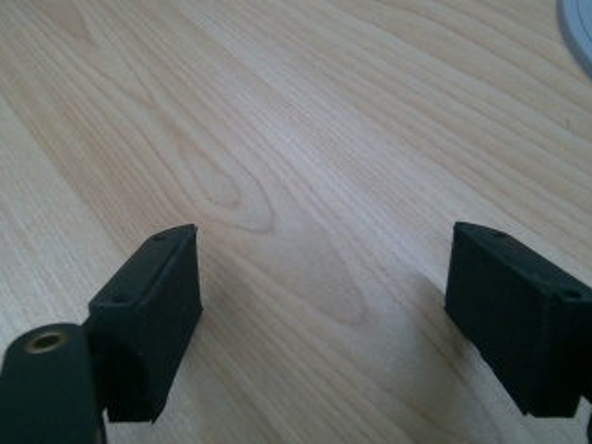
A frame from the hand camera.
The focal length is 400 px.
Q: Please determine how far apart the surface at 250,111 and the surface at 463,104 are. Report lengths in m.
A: 0.076 m
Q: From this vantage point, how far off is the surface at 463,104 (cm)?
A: It's about 14.5 cm away.
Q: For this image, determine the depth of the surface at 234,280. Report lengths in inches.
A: Maybe 4.3 in.
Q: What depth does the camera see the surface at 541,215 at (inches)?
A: Estimated at 4.8 in.
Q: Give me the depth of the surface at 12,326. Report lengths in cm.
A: It's about 10.3 cm away.
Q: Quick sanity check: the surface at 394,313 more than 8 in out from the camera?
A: no
